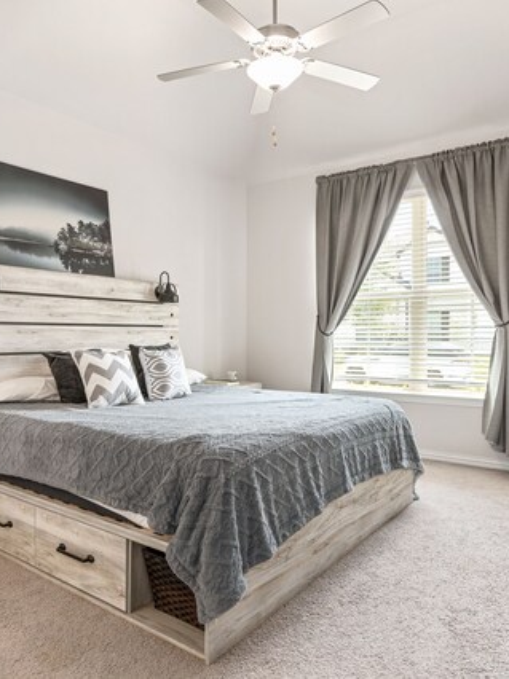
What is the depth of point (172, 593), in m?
1.96
